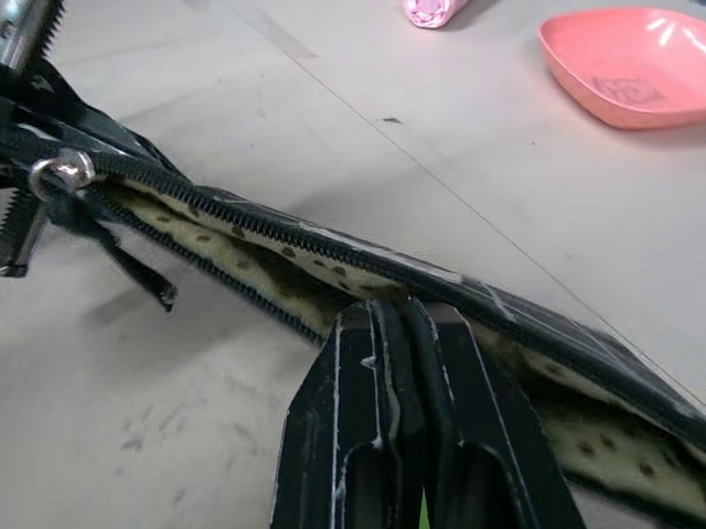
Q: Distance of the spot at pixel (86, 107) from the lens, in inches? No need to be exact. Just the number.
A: 6
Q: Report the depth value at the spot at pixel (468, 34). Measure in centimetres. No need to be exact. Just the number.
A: 40
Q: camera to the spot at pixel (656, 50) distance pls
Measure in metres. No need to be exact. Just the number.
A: 0.34
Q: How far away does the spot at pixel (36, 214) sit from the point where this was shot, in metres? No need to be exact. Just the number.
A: 0.15
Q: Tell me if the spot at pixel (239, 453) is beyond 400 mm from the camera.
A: No
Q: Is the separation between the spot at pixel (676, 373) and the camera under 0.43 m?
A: Yes
